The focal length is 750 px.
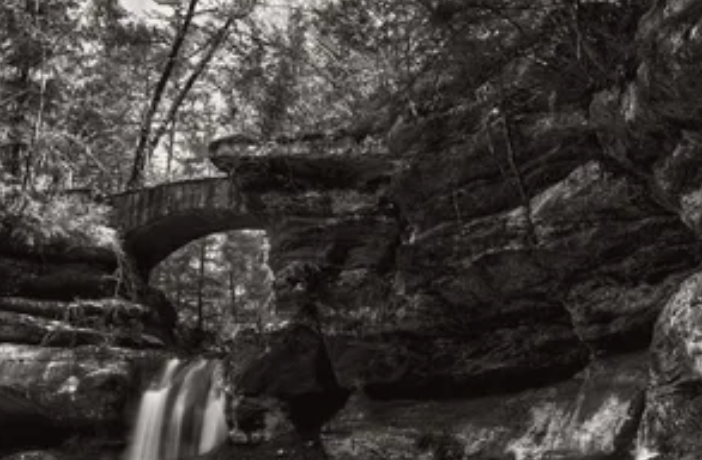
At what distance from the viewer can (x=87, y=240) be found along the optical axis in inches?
705

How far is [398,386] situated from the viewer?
12.1 m

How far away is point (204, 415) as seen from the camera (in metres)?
15.0

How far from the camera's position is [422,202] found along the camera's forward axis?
11541 mm

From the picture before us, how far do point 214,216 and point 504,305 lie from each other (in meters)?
8.93

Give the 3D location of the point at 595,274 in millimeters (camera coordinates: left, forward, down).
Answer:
(-3118, 9233, 554)

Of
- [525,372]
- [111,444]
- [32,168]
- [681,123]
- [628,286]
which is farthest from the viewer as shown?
[32,168]

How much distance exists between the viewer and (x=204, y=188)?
17.4 metres

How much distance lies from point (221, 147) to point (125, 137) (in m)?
13.4

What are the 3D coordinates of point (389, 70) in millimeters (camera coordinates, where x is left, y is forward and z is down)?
(-715, 13259, -2704)

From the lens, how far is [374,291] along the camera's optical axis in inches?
492

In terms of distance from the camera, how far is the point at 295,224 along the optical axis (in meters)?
14.0

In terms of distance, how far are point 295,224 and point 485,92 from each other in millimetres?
4715

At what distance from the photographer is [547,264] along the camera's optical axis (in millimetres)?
9731

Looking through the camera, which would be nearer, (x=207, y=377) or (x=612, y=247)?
(x=612, y=247)

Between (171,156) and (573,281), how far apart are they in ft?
72.6

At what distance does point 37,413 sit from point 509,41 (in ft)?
37.2

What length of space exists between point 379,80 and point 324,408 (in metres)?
6.21

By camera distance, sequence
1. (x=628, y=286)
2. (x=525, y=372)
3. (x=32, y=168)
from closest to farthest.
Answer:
(x=628, y=286)
(x=525, y=372)
(x=32, y=168)

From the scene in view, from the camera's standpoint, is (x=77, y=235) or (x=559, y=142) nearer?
(x=559, y=142)

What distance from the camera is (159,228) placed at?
18.4 m

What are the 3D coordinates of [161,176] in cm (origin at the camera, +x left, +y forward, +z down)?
(620, 2703, -173)
